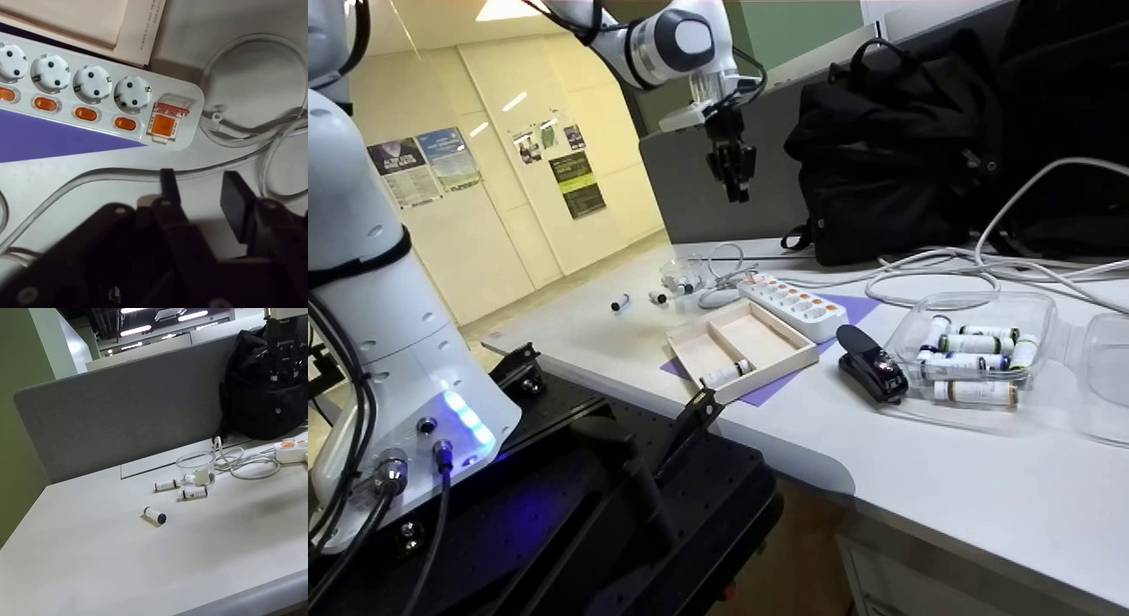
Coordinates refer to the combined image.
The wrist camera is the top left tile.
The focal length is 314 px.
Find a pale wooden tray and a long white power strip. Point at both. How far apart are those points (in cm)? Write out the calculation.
Pale wooden tray: pixel (142, 34), depth: about 31.5 cm
Long white power strip: pixel (25, 99), depth: about 32.0 cm
Gap in the image plane: about 13.5 cm
Depth gap = 32.0 - 31.5 = 0.5 cm
Total distance = sqrt(gap in the image plane^2 + depth gap^2) = sqrt(13.5^2 + 0.5^2) = 13.5 cm
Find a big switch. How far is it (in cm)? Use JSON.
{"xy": [162, 125], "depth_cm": 33.4}
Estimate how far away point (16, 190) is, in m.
0.386
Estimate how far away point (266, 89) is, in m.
0.370
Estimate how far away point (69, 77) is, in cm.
31.3
